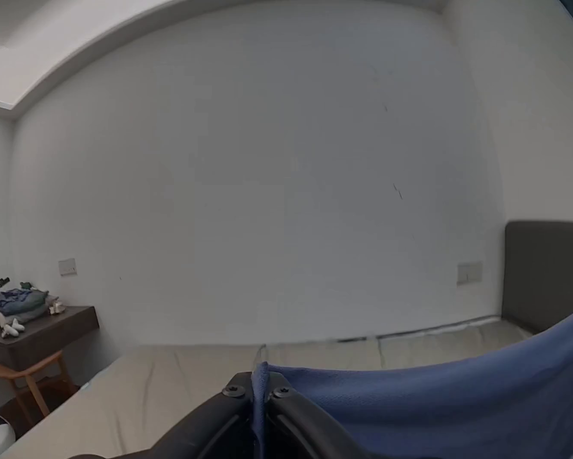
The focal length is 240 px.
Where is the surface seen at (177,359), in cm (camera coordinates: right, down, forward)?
(-46.5, 55.5, 87.7)

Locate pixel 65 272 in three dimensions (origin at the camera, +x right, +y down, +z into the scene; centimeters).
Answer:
(-130.9, 20.5, 103.4)

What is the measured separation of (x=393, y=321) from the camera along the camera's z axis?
3.266ft

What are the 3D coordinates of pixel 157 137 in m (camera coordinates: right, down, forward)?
(-0.593, -0.458, 1.013)

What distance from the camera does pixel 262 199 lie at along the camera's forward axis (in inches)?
39.57

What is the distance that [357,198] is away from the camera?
996 millimetres

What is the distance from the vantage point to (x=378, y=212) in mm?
995

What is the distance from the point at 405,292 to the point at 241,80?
47.22 inches

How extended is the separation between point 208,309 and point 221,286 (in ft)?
0.43

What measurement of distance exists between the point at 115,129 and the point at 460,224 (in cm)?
176.2

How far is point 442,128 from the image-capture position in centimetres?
98.3

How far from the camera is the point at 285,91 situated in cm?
100.0

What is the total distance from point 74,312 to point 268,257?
43.14 inches

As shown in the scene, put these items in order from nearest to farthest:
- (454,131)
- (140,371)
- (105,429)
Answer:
(105,429), (140,371), (454,131)

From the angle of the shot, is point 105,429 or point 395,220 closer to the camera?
point 105,429

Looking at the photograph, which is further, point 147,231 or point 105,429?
point 147,231

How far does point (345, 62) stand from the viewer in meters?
0.99

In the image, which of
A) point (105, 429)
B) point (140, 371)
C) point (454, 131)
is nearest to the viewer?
point (105, 429)

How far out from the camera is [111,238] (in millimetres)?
1023

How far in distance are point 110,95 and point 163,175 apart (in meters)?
0.67

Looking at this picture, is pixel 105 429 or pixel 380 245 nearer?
pixel 105 429

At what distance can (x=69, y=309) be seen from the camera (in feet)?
3.09

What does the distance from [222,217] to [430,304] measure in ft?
3.35
